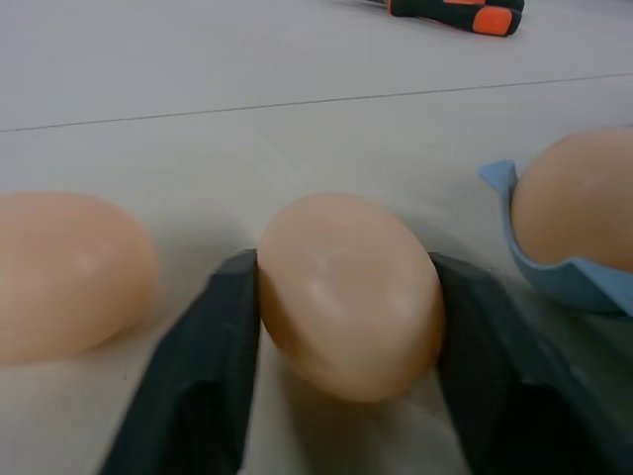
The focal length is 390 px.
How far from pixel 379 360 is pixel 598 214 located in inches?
2.28

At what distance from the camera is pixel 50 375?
95 millimetres

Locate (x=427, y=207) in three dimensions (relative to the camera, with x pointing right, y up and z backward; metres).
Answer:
(0.042, 0.012, -0.149)

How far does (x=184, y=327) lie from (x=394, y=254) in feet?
0.15

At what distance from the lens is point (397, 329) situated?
0.08 m

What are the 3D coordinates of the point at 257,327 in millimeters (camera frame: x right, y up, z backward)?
(-13, -20, -87)

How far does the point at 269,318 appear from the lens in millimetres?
88

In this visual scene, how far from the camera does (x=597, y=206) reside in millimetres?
84

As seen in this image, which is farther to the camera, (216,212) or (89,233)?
(216,212)

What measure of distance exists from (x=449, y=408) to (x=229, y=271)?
2.13 inches

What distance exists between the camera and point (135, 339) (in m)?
0.10

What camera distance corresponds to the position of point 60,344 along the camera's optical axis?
0.09m

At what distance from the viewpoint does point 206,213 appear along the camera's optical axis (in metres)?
0.14

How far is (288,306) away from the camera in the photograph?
0.274 ft

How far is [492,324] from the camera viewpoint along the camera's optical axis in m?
0.07

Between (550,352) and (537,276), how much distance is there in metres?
0.04

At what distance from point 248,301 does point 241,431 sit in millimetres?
24

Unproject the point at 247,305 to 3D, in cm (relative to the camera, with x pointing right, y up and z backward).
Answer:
(-1.3, -1.3, -7.6)

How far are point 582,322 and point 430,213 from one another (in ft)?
0.20

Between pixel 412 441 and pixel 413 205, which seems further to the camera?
pixel 413 205
